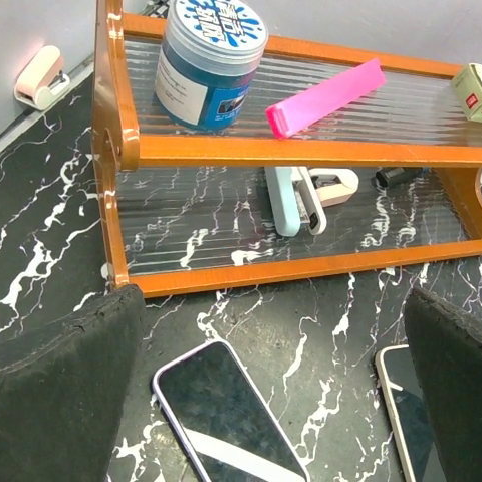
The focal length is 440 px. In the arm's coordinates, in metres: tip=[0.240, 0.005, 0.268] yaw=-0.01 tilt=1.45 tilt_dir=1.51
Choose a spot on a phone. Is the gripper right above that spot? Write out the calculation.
Phone: at (230, 434)
Where the gripper would land: (158, 423)
Offset right in the image: about 0.060 m
Offset up in the image: about -0.004 m
Image right, in the arm's axes = (cos(yaw), sin(yaw)) = (cos(-0.01), sin(-0.01)) = (1.000, -0.010)
Image up, in the arm's axes = (-sin(yaw), cos(yaw)) = (0.010, 1.000)
Move = offset right * image right + offset up * image up = 0.060 * (1.000, -0.010) + (-0.004) * (0.010, 1.000) = (0.060, -0.005) m
New position = tip + move = (0.240, 0.005) + (0.060, -0.005) = (0.300, 0.000) m
Distance to move = sqrt(0.060^2 + (-0.005)^2) = 0.060 m
Lined up (within 0.02 m)? 0.060 >= 0.02, so no
